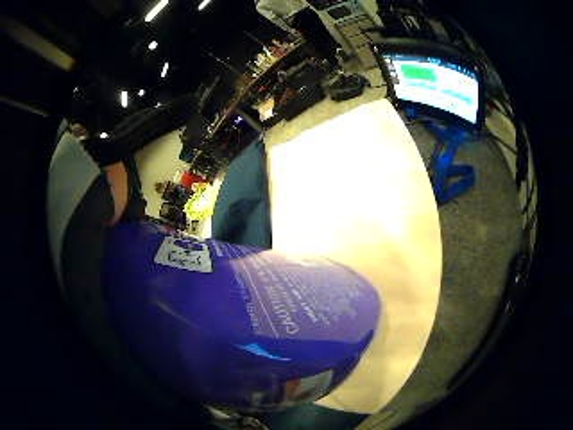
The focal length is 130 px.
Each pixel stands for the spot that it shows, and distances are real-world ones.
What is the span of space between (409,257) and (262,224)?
0.600ft

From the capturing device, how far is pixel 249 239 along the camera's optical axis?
0.206 metres

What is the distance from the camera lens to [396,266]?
0.280 ft

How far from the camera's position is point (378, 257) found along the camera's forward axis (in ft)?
0.327

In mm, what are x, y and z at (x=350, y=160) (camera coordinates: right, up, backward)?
(71, 57, -150)

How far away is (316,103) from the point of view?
131.6 cm

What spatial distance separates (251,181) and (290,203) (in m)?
0.085

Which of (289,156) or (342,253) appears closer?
(342,253)

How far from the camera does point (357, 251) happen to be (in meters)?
0.115

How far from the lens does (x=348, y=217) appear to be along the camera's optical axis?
133 mm

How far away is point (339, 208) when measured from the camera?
0.472 feet

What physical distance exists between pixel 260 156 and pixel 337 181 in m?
0.185

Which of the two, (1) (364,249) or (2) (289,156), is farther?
(2) (289,156)

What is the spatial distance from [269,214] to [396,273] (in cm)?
18.0

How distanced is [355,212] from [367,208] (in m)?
0.013

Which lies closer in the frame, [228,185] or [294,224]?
[294,224]

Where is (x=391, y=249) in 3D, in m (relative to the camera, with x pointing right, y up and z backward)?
(0.084, -0.036, -0.093)

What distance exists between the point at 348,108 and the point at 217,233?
133.1 cm

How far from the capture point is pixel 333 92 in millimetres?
1001

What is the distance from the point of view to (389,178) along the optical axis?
0.111 meters

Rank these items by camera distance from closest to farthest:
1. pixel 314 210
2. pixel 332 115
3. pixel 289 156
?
pixel 314 210 → pixel 289 156 → pixel 332 115

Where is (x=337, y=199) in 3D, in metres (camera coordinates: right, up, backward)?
(0.053, 0.008, -0.148)

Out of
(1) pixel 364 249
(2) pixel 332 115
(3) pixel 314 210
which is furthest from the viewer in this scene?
(2) pixel 332 115
